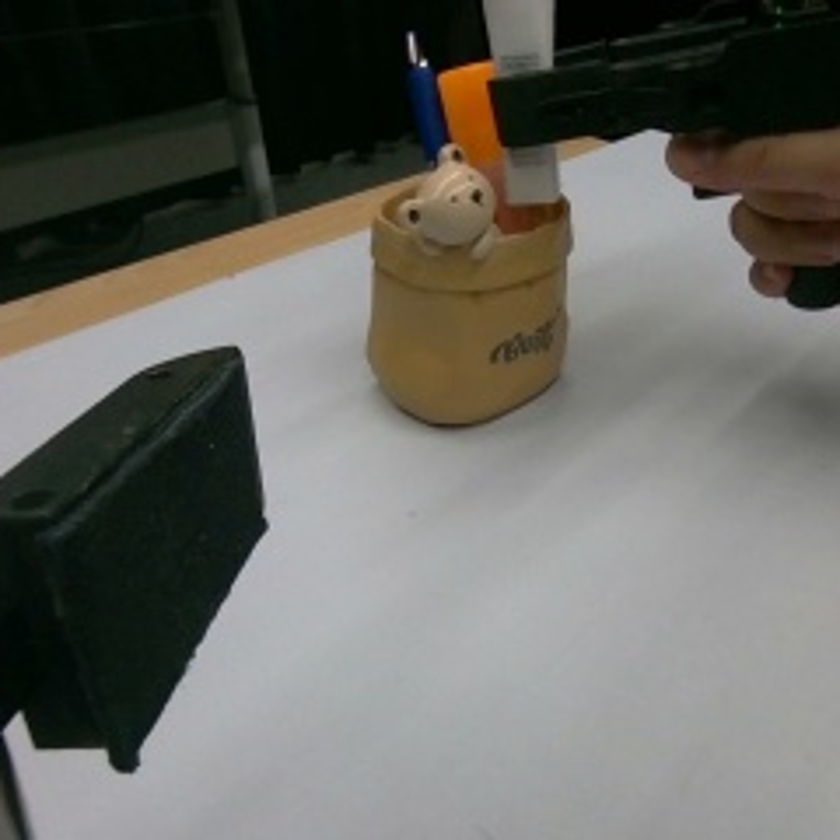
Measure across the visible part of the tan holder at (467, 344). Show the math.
Actual size ≈ 7.6 cm
Edges: (373, 304), (565, 310)
Size in the image = √((565 − 373)² + (310 − 304)²) = 192 px
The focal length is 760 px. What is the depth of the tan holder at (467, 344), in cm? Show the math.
Depth = focal length × actual size ÷ size in the image = 760 × 7.6 ÷ 192 = 30.1 cm
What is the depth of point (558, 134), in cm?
25.9
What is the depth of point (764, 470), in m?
0.290
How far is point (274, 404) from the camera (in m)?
0.320
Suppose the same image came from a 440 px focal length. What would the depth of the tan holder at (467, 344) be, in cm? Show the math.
Depth = focal length × actual size ÷ size in the image = 440 × 7.6 ÷ 192 = 17.4 cm
